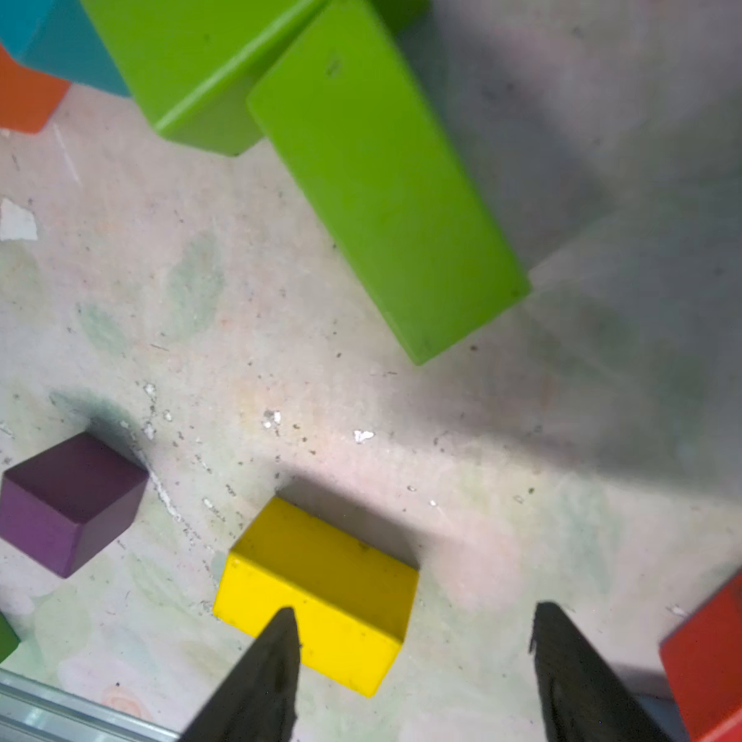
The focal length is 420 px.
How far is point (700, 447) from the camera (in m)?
0.115
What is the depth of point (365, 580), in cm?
13.5
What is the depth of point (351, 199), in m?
0.084
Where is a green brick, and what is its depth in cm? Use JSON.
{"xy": [346, 119], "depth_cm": 8.0}
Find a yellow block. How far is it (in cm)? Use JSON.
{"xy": [300, 565], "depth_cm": 13.0}
